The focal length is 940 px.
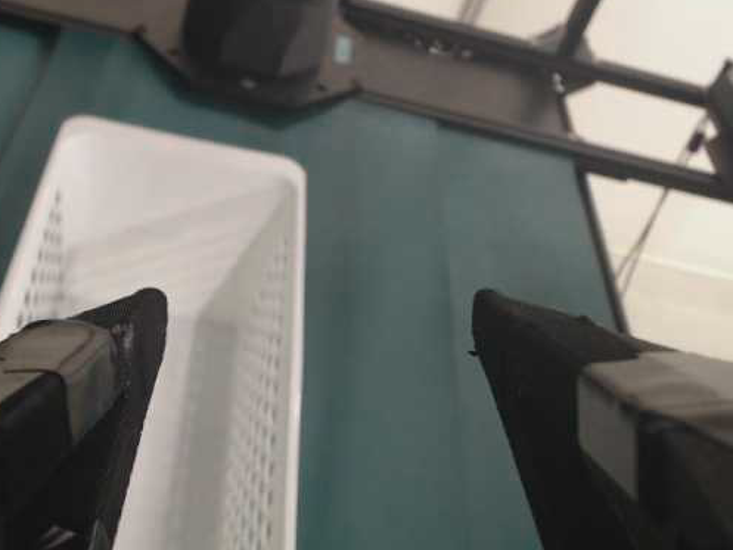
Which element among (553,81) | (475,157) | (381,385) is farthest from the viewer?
(553,81)

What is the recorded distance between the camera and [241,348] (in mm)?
586

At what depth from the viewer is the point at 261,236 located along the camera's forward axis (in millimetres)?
569

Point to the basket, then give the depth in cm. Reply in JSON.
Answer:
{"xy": [216, 387], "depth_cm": 57.1}

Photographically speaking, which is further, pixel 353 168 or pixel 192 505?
pixel 353 168

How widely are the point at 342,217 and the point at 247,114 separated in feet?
0.445

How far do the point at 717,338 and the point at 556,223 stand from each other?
1.392 m

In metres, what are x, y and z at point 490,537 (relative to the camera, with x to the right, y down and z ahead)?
(0.072, 0.153, 0.552)

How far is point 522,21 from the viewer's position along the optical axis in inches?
62.37

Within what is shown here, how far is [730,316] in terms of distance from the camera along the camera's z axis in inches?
83.47

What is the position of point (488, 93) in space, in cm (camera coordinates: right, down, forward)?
(12.1, -18.0, 93.3)

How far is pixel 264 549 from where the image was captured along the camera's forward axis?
1.325ft

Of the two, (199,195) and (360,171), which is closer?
(199,195)

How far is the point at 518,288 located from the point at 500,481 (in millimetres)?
186

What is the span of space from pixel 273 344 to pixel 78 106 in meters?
0.334

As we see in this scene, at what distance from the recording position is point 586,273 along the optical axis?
2.505ft

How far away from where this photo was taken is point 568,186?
2.792ft

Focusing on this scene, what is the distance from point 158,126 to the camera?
0.737 metres
